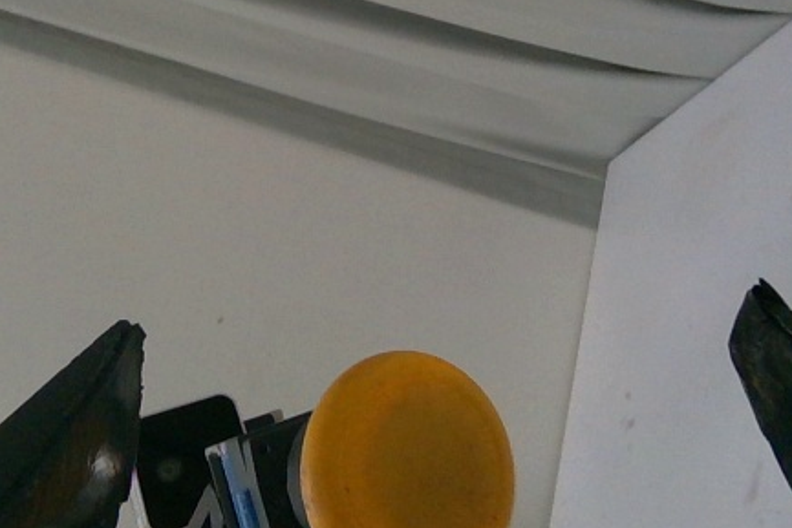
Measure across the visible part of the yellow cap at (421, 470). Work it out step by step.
Actual span ≈ 3.1 cm
Edges: (300, 470), (513, 470)
Apparent span = 513 − 300 = 213 px
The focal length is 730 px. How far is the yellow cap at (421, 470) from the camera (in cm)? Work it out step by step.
Depth = focal length × actual span / apparent span = 730 × 3.1 / 213 = 10.6 cm
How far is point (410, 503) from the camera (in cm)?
10.1
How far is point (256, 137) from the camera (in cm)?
93.6
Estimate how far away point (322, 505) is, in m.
0.10
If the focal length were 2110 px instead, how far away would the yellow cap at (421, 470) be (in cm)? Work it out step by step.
Depth = focal length × actual span / apparent span = 2110 × 3.1 / 213 = 30.7 cm
